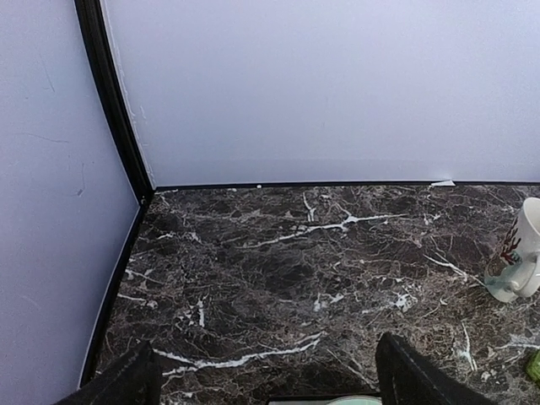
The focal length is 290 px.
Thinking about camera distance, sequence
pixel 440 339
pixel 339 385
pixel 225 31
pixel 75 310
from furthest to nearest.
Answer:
pixel 225 31, pixel 75 310, pixel 440 339, pixel 339 385

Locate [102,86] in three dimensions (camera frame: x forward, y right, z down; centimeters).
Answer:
(40.6, -26.7, -19.5)

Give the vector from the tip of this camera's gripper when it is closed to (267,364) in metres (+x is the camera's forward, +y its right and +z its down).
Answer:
(0.203, 0.002, 0.129)

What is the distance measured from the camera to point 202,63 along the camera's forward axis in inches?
16.08

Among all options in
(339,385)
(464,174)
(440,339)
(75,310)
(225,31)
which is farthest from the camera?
(464,174)

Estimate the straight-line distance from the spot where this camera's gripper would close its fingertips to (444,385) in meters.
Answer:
0.059

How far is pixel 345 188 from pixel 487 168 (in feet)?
1.157

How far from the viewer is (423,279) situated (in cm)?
36.1

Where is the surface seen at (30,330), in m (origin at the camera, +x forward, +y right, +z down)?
(0.231, -0.261, 0.143)

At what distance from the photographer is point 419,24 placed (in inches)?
13.59

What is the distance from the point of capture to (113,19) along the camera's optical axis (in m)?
0.350

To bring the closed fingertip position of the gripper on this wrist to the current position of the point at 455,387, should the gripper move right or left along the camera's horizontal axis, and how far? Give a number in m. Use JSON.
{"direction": "right", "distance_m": 0.047}

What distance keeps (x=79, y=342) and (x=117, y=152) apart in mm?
340

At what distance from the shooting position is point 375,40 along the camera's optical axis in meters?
0.371

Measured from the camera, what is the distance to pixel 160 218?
480mm

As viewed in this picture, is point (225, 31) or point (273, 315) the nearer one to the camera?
point (273, 315)

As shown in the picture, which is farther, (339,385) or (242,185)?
(242,185)

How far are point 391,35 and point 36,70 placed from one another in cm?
50.1

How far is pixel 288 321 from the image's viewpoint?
1.101 ft

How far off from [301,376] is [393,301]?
0.512 feet

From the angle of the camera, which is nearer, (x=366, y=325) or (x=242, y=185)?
(x=366, y=325)

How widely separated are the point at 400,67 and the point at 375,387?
455 mm

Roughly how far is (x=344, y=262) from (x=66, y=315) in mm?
388

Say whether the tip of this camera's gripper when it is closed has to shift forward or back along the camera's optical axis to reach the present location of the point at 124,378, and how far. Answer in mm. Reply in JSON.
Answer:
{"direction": "back", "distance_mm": 25}

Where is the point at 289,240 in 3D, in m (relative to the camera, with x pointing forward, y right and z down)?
(0.431, 0.041, 0.056)

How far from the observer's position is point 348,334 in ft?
1.037

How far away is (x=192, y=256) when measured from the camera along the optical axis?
0.418 metres
